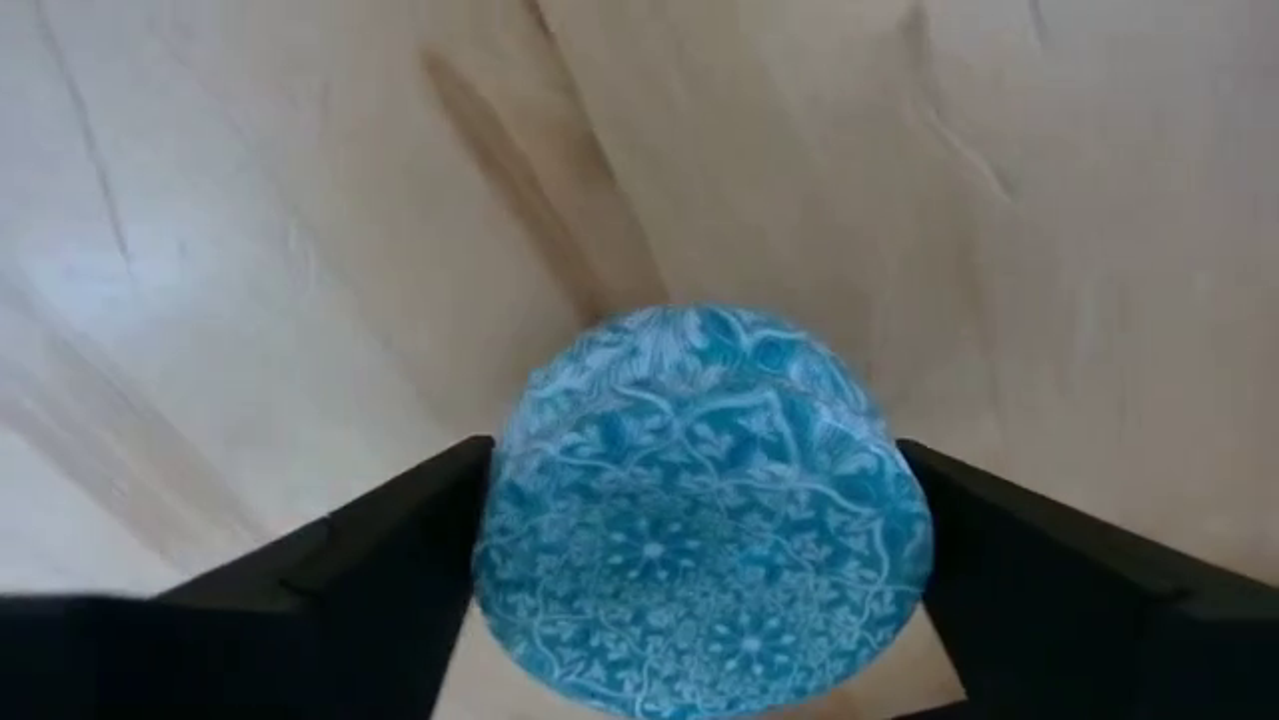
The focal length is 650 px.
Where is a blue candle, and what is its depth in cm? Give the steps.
Location: (700, 503)
Opposite edges: (484, 512), (930, 512)
Size in pixels = 930 - 484 = 446 px
Actual size ≈ 5.6 cm
Depth = focal length × actual size / size in pixels = 650 × 5.6 / 446 = 8.2 cm
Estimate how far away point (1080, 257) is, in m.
0.099
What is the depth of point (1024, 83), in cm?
8.6
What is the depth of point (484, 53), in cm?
8.4
